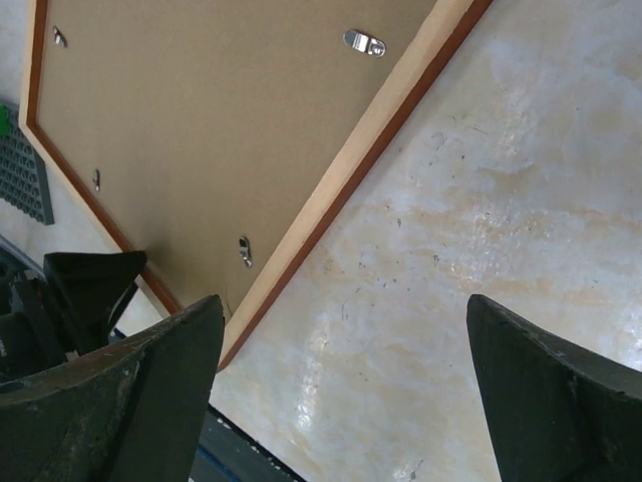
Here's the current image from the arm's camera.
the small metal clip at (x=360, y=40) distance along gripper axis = 14.7 centimetres
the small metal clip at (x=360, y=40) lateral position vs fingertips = 0.7 centimetres right
